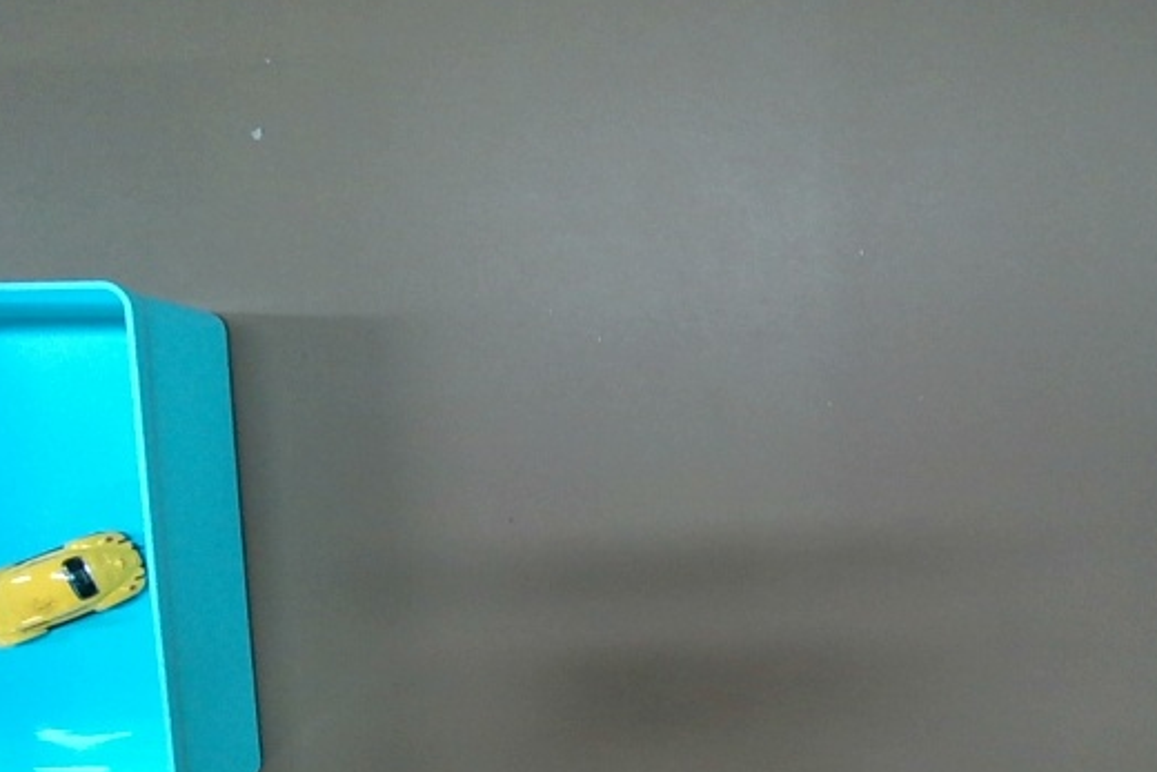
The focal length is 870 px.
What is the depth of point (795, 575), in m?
0.545
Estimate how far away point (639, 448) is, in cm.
53.4
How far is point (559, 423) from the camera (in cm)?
53.3
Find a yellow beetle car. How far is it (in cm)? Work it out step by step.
Position in the image: (92, 575)
Opposite edges: (46, 553), (71, 619)
Apparent size = √((71 − 46)² + (619 − 553)²) = 71 px
True size ≈ 4.3 cm
Depth = focal length × true size / apparent size = 870 × 4.3 / 71 = 52.7 cm
